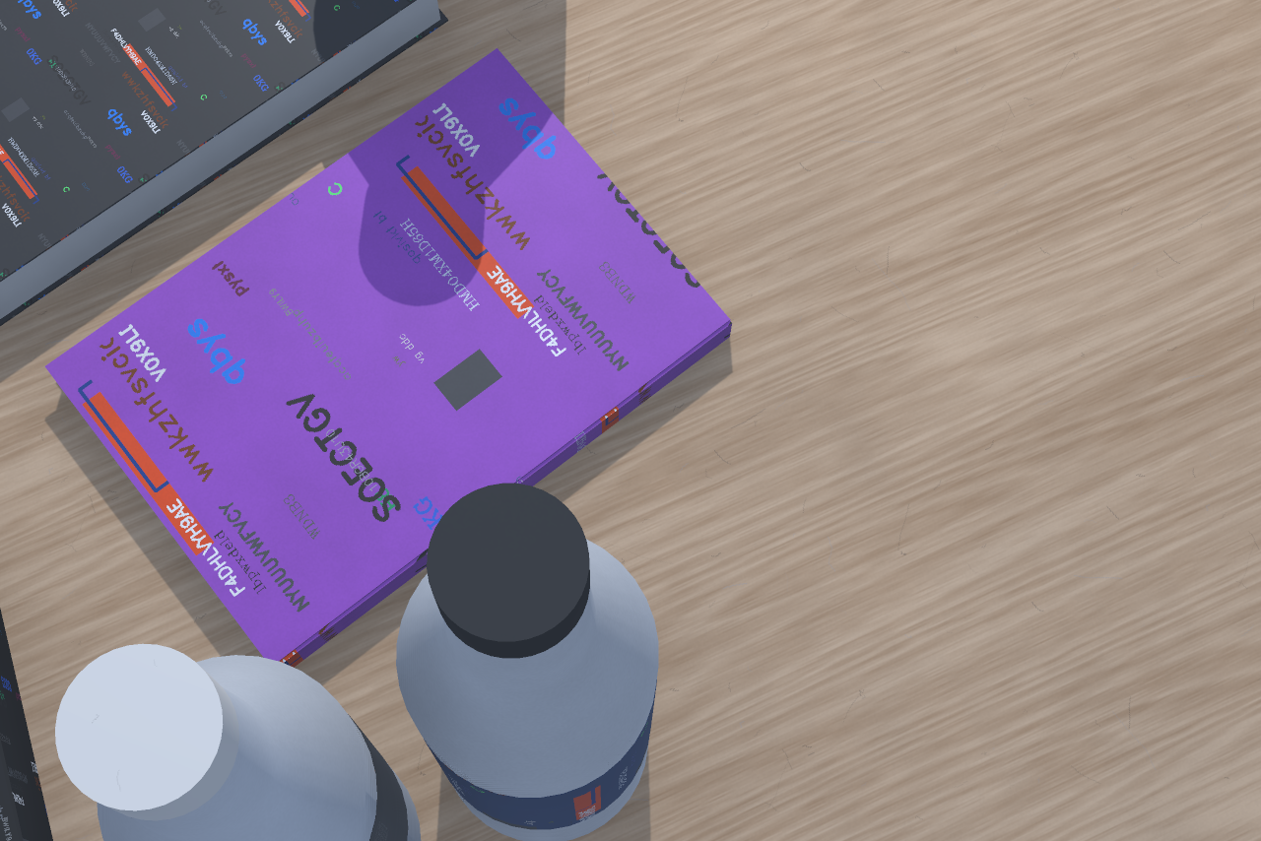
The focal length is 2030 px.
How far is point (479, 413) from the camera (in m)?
0.609
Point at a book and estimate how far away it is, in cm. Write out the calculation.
Pixel: (387, 355)
Edge pixels: (162, 521), (613, 183)
Apparent size = √((613 - 162)² + (521 - 183)²) = 564 px
Actual size ≈ 17.1 cm
Depth = focal length · actual size / apparent size = 2030 · 17.1 / 564 = 61.5 cm
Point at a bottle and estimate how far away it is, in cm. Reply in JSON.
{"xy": [529, 666], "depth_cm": 39.6}
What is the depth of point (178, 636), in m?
0.602
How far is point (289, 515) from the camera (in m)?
0.599
